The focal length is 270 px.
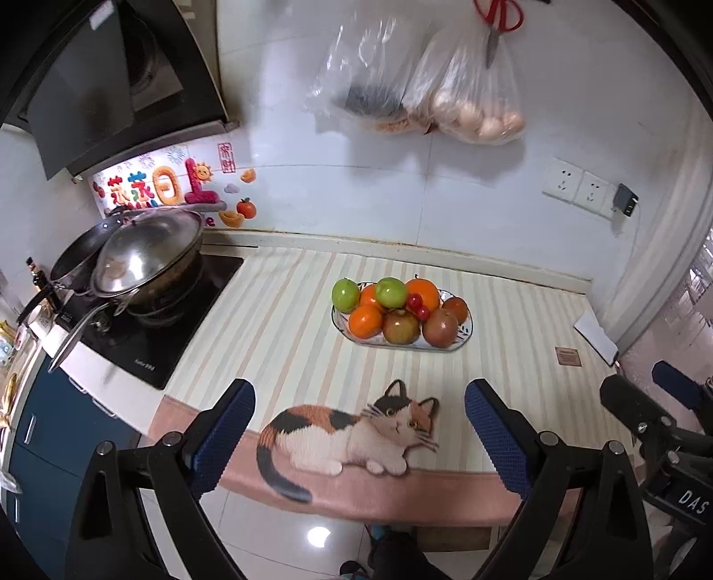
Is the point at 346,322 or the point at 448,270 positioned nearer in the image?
the point at 346,322

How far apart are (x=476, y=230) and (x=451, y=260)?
0.099 metres

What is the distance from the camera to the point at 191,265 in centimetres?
51.7

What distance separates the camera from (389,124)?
40.9 cm

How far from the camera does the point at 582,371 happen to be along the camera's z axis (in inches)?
17.33

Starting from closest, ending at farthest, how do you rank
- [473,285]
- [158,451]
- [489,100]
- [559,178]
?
[158,451]
[489,100]
[559,178]
[473,285]

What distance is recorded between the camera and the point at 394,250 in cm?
65.5

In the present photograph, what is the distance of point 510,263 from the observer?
61.7 cm

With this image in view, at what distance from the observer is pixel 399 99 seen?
0.333 metres

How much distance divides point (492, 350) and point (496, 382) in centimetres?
7.4

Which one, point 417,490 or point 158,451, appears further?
point 417,490

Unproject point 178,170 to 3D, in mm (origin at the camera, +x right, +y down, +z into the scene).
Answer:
(-495, -365, 569)

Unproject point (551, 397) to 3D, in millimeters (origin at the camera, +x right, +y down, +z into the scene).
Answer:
(374, 183, 410)

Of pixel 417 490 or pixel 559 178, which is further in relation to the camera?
pixel 559 178

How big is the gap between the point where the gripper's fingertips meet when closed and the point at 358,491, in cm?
30.2

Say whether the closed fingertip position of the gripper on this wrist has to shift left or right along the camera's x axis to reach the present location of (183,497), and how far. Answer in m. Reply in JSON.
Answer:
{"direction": "left", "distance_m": 0.044}

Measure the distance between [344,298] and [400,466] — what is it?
306 mm

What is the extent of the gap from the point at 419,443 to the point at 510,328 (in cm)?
32.6

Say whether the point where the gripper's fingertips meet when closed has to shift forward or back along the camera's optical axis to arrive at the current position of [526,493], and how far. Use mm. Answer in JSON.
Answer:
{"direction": "back", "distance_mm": 75}

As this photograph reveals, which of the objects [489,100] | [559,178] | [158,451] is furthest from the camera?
[559,178]

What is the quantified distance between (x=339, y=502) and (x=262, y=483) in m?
0.116

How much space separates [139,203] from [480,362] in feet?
3.583

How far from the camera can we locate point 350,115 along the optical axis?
36.4cm

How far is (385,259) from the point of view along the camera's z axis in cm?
67.6

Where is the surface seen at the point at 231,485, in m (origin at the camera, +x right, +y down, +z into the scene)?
(-0.202, 0.289, 0.328)

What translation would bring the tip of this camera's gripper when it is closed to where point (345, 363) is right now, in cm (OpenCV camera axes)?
(-2.4, 7.3, 34.3)

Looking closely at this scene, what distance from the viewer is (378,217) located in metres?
0.611
